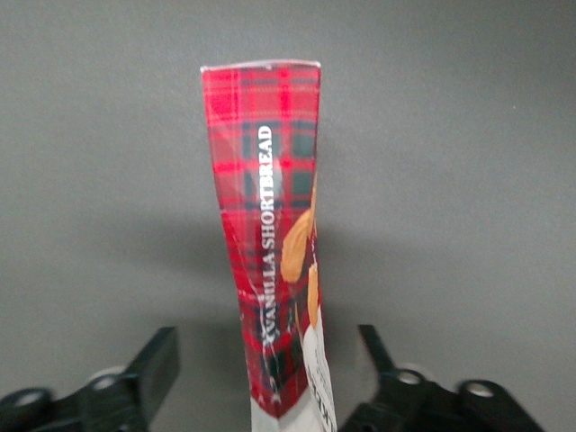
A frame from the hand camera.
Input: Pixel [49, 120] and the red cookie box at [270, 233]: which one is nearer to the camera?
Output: The red cookie box at [270, 233].
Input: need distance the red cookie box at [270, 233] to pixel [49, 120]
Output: 18.6 cm
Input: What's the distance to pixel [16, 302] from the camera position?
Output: The depth is 22.9 cm.
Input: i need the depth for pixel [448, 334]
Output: It's about 24.2 cm away.
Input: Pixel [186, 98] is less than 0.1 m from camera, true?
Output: no
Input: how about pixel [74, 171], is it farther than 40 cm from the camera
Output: no
